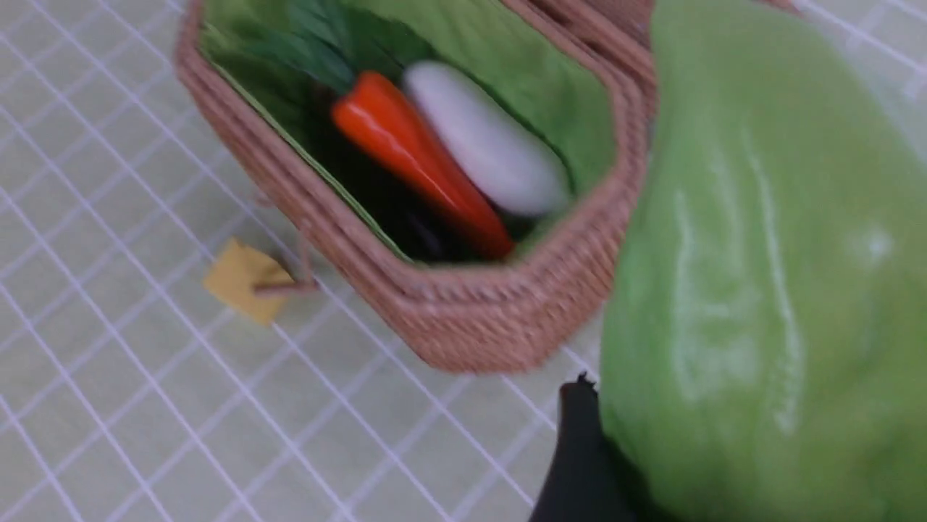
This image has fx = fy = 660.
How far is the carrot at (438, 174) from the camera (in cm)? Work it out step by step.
True span: about 12.6 cm
Edges: (349, 91), (513, 244)
Span in the image = sqrt((513 - 349)^2 + (244 - 91)^2) = 224 px
Depth = focal length * true span / span in the image = 660 * 12.6 / 224 = 37.1 cm
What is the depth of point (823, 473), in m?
0.072
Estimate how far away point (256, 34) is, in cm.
38.6
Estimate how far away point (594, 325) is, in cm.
41.5
